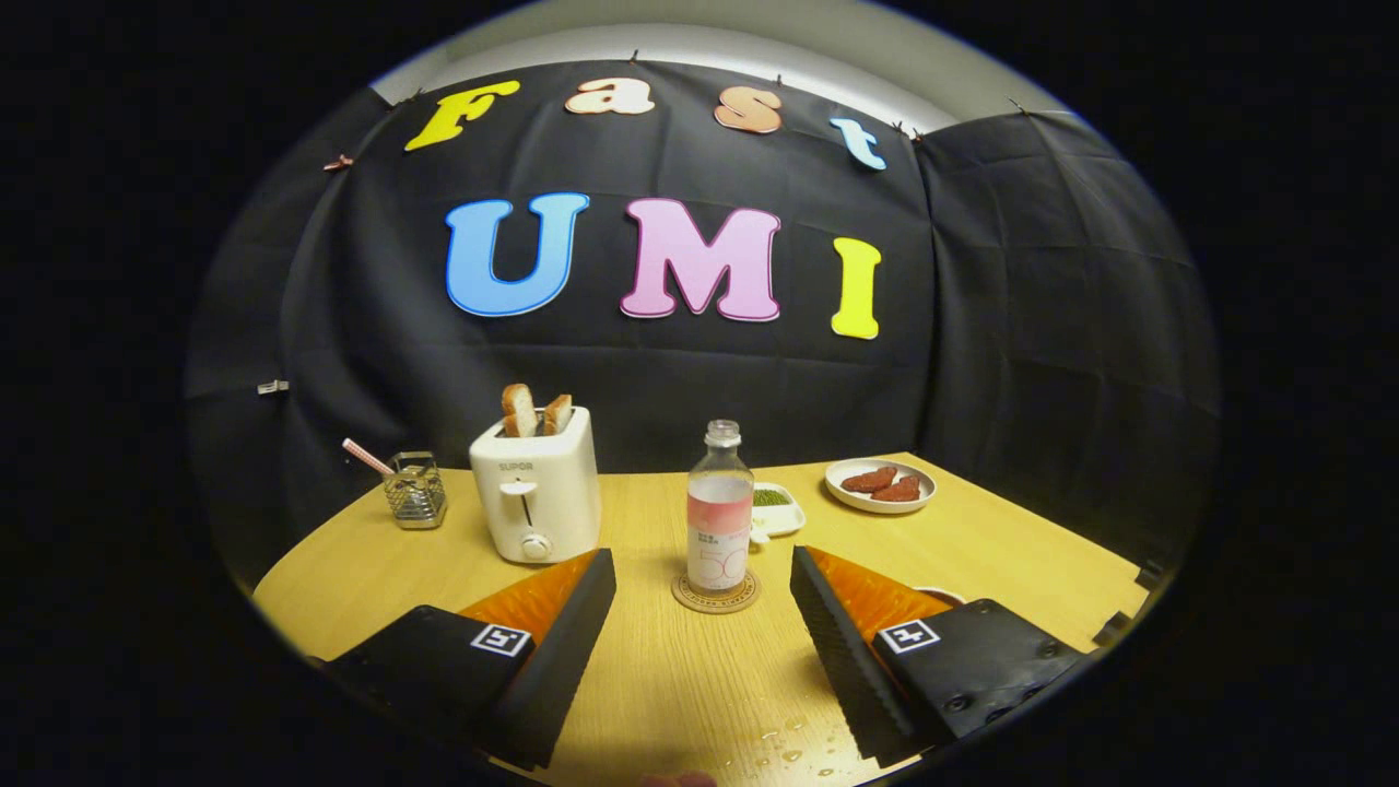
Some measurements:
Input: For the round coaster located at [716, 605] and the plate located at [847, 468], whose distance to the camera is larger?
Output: Farther: the plate
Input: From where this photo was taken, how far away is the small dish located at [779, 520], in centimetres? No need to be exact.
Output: About 46 centimetres from the camera.
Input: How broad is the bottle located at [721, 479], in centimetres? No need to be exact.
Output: My estimate is 5 centimetres.
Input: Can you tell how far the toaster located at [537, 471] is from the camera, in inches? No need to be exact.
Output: 12 inches or so.
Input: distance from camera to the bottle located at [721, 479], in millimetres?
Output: Its depth is about 288 millimetres.
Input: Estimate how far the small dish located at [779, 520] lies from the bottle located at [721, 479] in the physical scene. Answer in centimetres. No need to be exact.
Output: approx 23 centimetres
